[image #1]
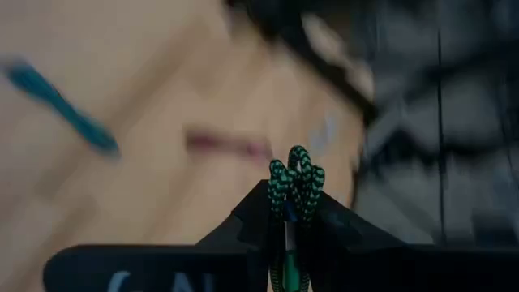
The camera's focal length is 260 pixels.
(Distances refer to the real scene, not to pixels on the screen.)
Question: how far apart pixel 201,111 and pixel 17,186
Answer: It comes to 26.1 centimetres.

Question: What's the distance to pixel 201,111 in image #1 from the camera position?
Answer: Roughly 45.8 centimetres from the viewpoint.

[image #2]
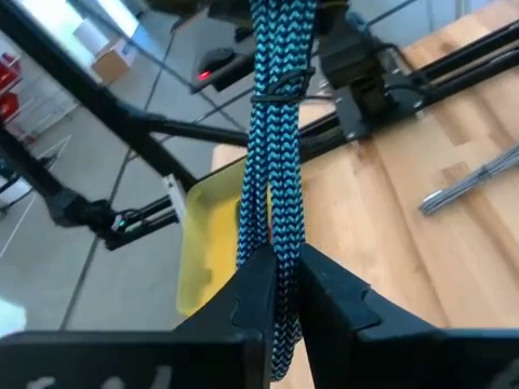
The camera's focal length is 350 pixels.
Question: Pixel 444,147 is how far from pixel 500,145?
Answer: 6.6 centimetres

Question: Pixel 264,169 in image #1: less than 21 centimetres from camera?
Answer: No.

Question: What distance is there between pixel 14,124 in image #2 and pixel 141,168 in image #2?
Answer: I'd say 358.0 centimetres.

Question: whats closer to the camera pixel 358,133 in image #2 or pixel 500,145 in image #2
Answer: Pixel 500,145 in image #2 is the nearer one.

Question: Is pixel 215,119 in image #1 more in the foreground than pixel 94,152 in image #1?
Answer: No.

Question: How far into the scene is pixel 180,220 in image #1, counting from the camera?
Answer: I'd say 37.8 centimetres.

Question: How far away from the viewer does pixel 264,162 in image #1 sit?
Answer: 49.3 centimetres or so.

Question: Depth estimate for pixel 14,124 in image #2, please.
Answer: 521.9 centimetres, roughly.

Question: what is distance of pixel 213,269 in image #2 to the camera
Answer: About 58.7 centimetres from the camera.

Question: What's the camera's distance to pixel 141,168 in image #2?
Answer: Close to 300.8 centimetres.

